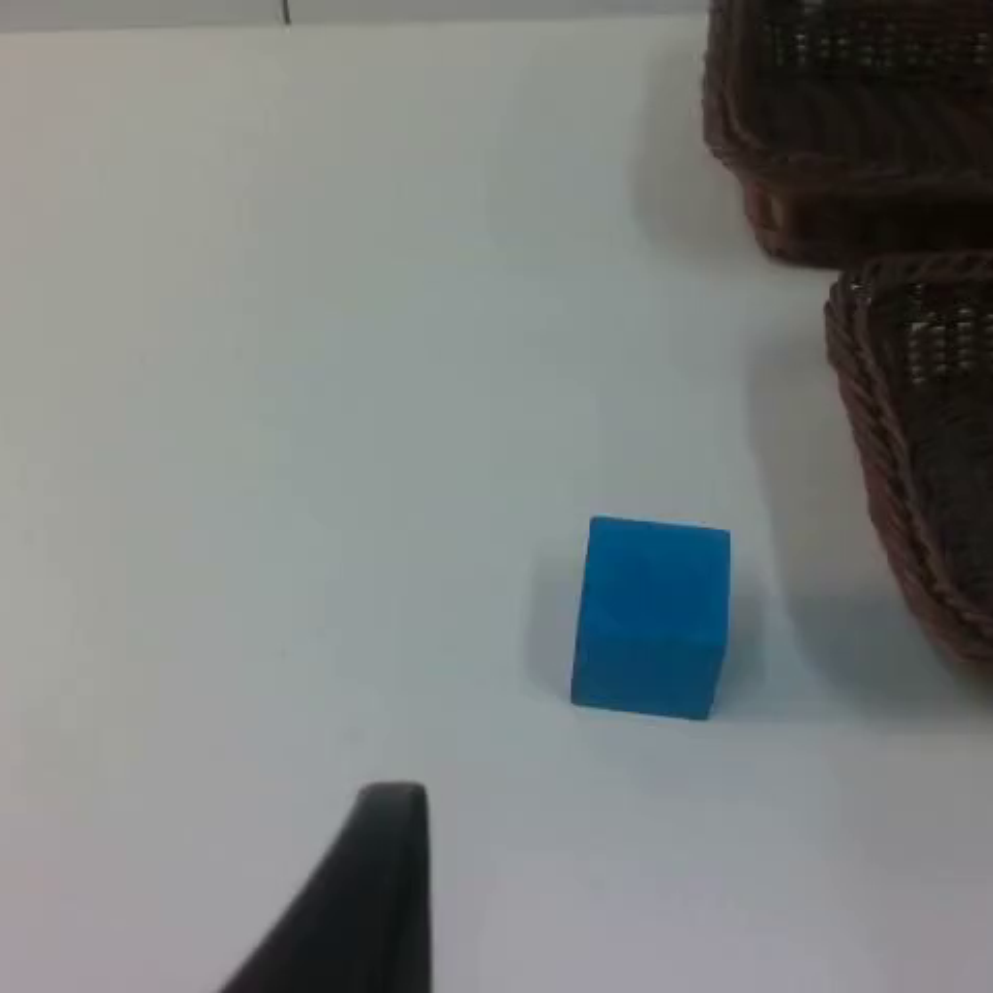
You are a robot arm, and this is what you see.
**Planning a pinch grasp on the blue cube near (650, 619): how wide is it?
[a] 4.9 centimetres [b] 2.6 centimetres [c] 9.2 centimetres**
a

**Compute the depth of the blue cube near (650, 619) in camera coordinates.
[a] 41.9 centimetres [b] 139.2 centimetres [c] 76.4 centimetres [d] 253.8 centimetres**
a

